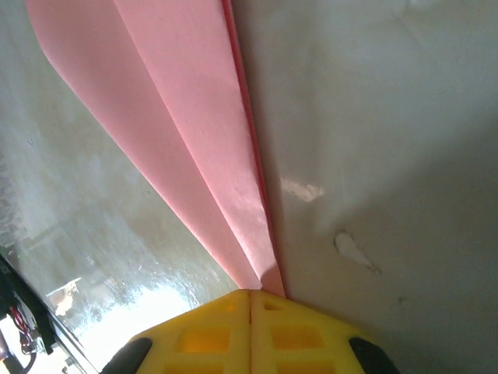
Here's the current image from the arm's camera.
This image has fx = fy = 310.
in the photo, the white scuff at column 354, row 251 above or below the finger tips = above
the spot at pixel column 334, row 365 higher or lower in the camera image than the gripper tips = lower
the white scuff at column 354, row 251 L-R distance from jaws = 2.3 cm right
